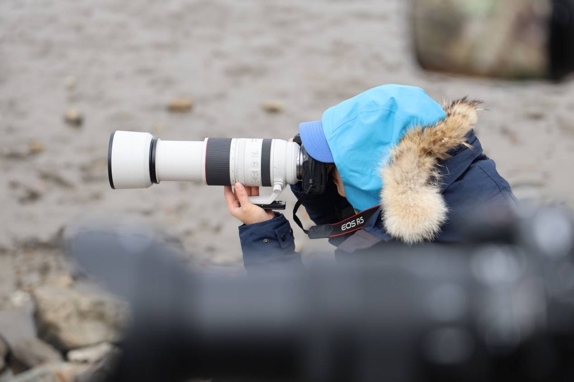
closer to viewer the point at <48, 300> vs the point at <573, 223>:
point at <573, 223>
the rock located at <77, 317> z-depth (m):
2.15
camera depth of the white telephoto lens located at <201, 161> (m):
1.79
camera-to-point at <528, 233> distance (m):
0.97
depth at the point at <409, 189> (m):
1.64
